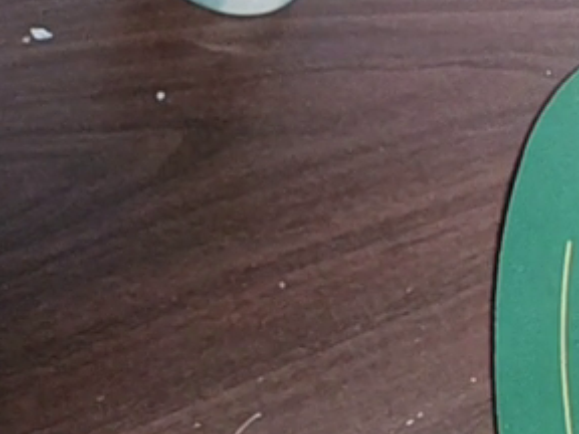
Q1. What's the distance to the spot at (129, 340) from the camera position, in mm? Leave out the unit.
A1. 216

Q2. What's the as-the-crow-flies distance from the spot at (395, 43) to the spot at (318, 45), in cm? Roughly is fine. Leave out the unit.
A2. 4

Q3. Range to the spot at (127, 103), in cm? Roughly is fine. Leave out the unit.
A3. 25

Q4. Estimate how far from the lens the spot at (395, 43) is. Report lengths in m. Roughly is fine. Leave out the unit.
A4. 0.31

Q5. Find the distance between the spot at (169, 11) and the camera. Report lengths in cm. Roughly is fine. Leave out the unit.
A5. 27

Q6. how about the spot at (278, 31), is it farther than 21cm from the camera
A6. yep

